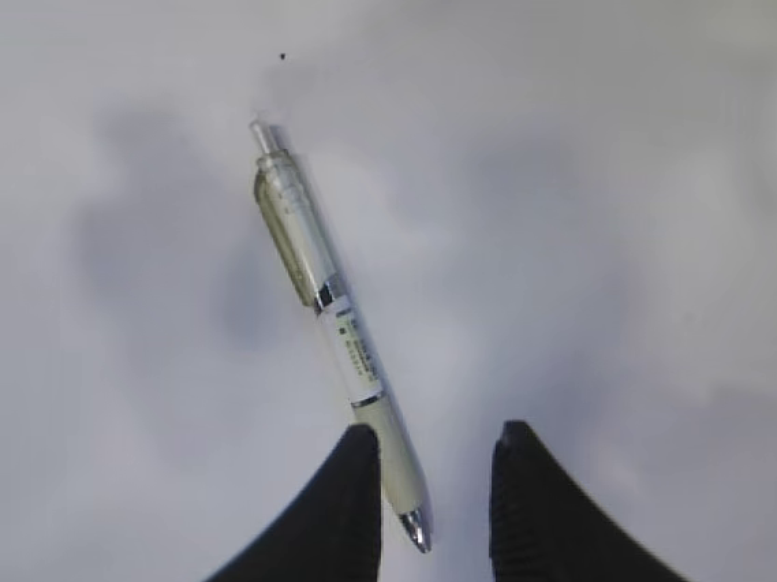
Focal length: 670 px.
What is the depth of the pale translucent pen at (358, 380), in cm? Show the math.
Real size ≈ 15.3 cm
Edges: (252, 123), (428, 550)
Apparent size = √((428 − 252)² + (550 − 123)²) = 462 px
Depth = focal length × real size / apparent size = 670 × 15.3 / 462 = 22.2 cm
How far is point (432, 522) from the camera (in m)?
0.23
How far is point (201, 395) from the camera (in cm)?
22.6
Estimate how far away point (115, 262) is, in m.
0.22
